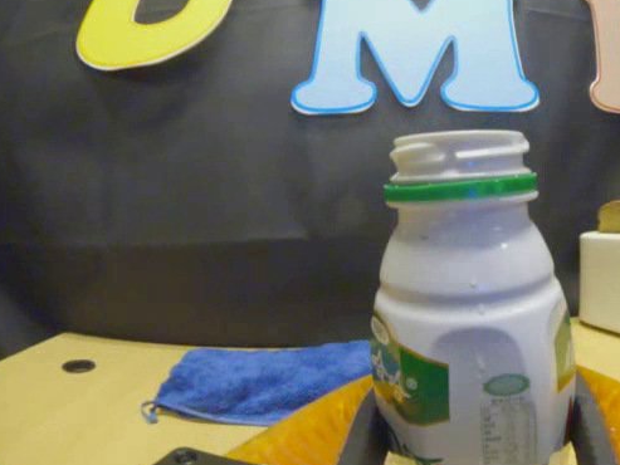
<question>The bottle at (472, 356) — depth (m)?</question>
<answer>0.082 m.</answer>
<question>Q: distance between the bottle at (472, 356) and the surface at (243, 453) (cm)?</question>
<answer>6.9 cm.</answer>
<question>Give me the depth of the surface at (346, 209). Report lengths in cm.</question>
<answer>58.8 cm.</answer>
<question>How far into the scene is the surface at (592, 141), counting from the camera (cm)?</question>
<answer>57.0 cm.</answer>
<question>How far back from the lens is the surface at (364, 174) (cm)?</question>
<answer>58.0 cm.</answer>
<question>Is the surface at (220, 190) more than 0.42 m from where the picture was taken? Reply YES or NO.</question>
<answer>YES.</answer>
